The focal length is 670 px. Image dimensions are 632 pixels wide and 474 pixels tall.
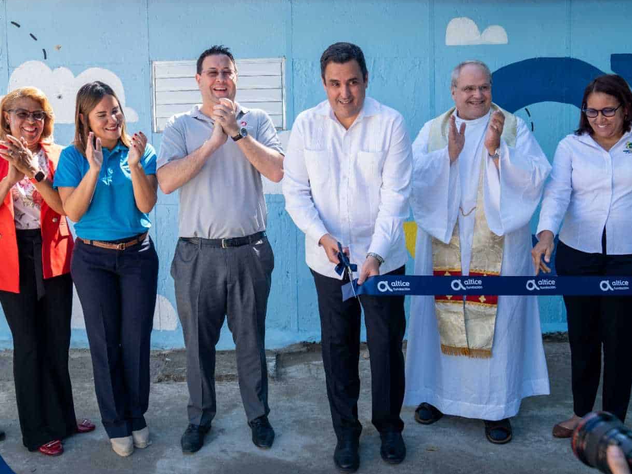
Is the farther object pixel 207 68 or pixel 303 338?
pixel 303 338

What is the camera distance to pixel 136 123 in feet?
16.8

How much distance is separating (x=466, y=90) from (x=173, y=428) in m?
2.46

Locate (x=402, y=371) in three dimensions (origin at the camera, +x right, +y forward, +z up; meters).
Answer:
(0.44, 3.50, -0.69)

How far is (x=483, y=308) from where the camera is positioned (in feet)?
12.0

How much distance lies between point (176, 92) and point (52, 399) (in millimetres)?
2528

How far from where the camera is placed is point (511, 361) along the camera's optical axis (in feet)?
12.1

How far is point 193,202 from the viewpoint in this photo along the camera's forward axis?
3.47m

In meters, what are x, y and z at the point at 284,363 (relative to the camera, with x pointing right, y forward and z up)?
(-0.23, 5.01, -0.94)

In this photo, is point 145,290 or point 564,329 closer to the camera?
point 145,290

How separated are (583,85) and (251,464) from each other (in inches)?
147

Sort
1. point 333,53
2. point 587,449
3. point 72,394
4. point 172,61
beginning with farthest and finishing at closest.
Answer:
point 172,61 > point 72,394 > point 333,53 > point 587,449

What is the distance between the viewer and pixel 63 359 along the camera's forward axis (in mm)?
3544

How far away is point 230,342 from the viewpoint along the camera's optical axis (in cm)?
532

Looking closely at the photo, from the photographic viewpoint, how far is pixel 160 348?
533cm

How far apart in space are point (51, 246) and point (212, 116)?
1.05m

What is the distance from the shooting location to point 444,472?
3.35 metres

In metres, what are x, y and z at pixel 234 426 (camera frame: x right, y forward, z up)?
(-0.47, 3.85, -1.08)

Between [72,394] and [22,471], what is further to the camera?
[72,394]

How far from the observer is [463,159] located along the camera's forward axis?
3584 millimetres

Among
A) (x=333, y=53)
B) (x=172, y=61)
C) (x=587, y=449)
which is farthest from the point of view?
(x=172, y=61)

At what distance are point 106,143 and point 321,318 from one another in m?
1.42

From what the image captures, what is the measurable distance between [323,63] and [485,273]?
4.61ft
